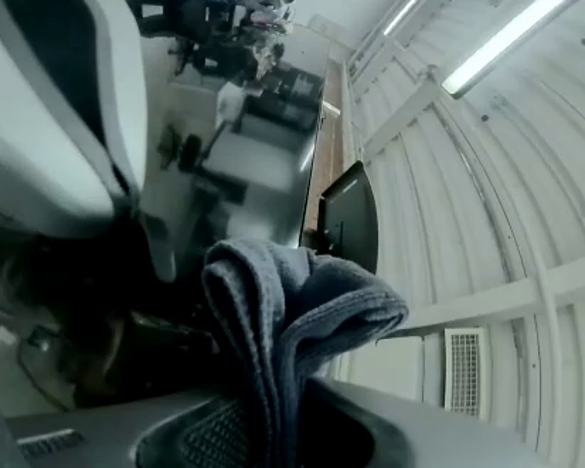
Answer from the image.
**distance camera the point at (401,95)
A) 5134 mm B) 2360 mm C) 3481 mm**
B

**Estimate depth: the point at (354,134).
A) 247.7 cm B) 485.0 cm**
A

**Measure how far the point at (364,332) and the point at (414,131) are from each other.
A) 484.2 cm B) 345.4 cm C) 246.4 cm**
C

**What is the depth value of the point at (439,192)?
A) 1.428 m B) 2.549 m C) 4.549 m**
A

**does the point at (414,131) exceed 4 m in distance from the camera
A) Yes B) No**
B

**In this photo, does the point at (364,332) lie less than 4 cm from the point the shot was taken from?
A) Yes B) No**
B

